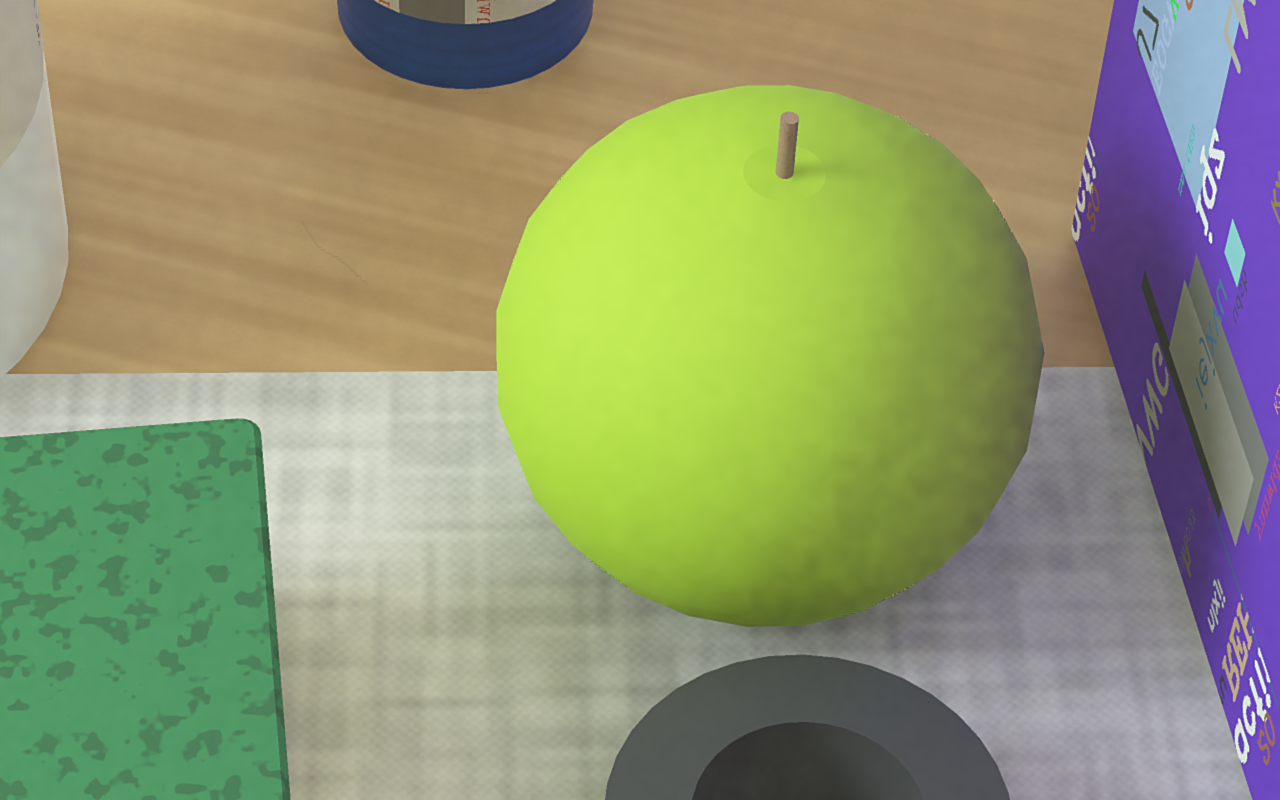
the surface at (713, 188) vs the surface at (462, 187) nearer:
the surface at (713, 188)
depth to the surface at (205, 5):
0.572 m
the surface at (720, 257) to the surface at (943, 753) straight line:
0.075 m
